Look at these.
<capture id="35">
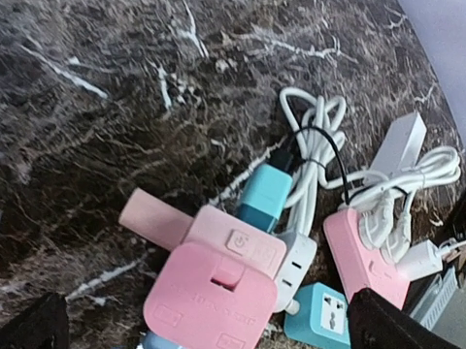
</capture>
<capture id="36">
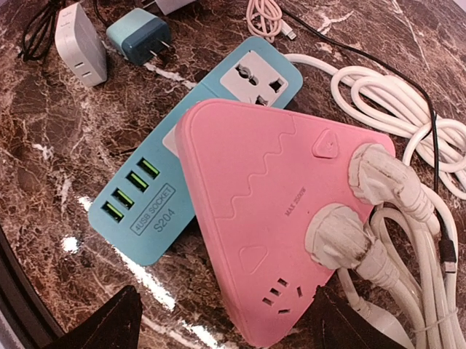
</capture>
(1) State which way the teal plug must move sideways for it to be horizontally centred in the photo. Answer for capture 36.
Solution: Right
